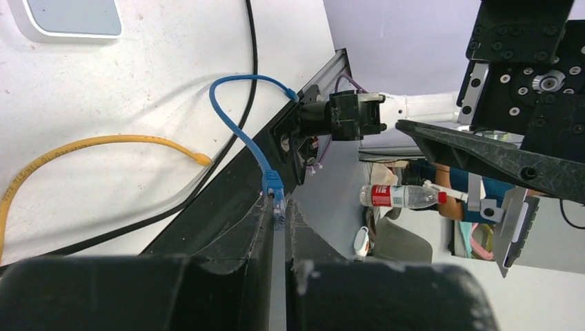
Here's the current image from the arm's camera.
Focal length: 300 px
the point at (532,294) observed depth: 208 cm
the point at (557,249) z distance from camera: 211 cm
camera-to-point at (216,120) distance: 39 cm
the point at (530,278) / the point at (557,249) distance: 27 cm
